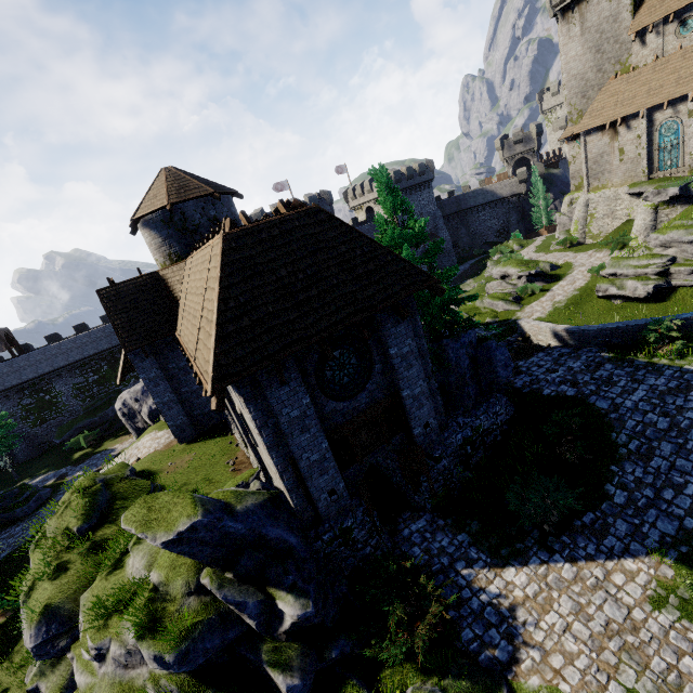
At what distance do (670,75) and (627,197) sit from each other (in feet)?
28.9

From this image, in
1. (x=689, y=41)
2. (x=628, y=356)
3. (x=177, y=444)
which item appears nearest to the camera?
(x=628, y=356)

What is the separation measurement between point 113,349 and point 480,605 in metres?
45.1

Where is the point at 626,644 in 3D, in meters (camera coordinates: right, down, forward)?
(6.39, 6.81, 7.91)

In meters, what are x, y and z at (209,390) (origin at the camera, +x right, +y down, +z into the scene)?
(-3.05, 0.98, 7.73)

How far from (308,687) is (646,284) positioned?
25389 mm

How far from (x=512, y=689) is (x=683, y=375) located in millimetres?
11294

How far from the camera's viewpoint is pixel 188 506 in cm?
874

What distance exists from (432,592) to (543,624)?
276cm

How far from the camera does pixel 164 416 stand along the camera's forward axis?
1867 cm

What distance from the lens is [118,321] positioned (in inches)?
691

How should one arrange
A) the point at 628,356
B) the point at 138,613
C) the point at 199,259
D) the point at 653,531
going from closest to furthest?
1. the point at 138,613
2. the point at 653,531
3. the point at 199,259
4. the point at 628,356

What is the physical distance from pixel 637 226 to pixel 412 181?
33.8 m

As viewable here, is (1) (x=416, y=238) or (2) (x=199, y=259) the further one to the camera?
(1) (x=416, y=238)

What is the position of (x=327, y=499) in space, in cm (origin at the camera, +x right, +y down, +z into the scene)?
(-55, 446, 1009)

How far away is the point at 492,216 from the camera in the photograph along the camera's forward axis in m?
60.2

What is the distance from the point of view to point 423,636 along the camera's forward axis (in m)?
7.99

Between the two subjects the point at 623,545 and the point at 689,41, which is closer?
the point at 623,545

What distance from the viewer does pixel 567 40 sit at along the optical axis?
3316cm

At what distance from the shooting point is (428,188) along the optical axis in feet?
186

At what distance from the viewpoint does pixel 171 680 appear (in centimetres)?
844

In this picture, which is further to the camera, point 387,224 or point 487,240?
point 487,240

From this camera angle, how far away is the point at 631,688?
7.26 m
